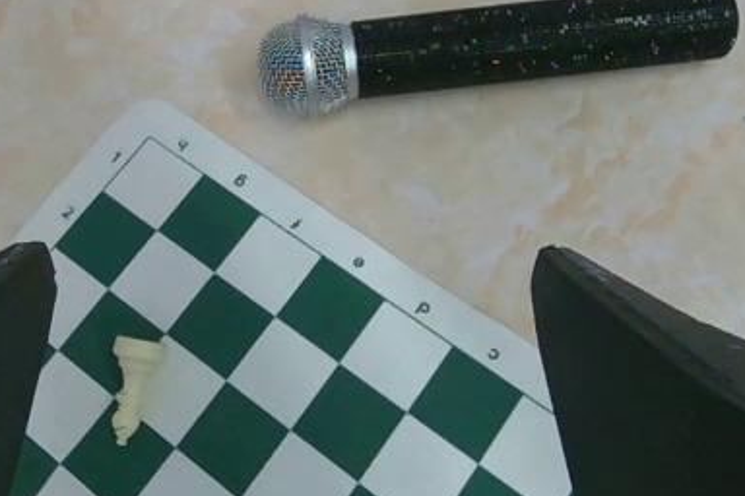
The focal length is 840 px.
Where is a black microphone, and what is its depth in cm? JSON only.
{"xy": [330, 64], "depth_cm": 39.7}
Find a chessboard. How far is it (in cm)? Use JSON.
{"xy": [330, 491], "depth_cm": 36.3}
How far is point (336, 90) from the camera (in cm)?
40.2
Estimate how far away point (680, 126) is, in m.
0.415
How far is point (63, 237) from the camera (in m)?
0.422
